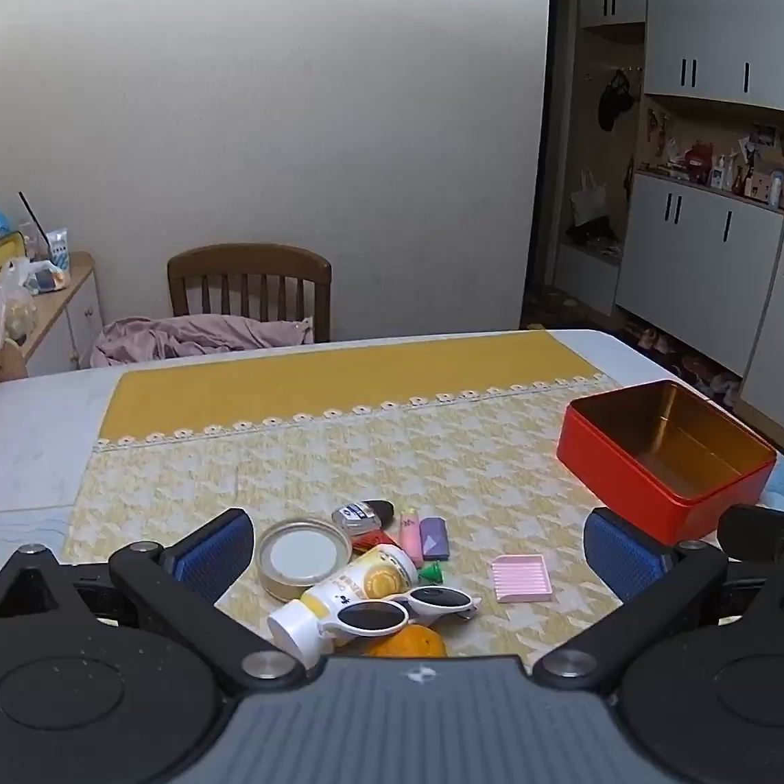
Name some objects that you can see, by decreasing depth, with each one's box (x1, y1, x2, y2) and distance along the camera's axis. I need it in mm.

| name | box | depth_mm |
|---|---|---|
| brown wooden chair | [167, 243, 331, 342] | 1196 |
| pink cloth | [90, 314, 313, 367] | 975 |
| red rectangular box | [557, 380, 776, 545] | 578 |
| pink tube | [399, 512, 423, 567] | 408 |
| pink striped square | [490, 554, 553, 603] | 386 |
| white plastic bottle | [267, 544, 418, 669] | 338 |
| white sunglasses | [320, 586, 482, 639] | 301 |
| orange fruit | [365, 624, 447, 658] | 278 |

